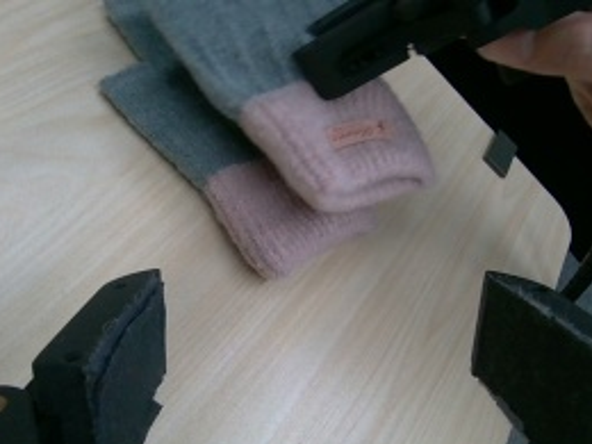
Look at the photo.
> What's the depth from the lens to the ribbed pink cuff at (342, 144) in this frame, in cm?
~19.5 cm
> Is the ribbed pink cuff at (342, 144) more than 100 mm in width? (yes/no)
no
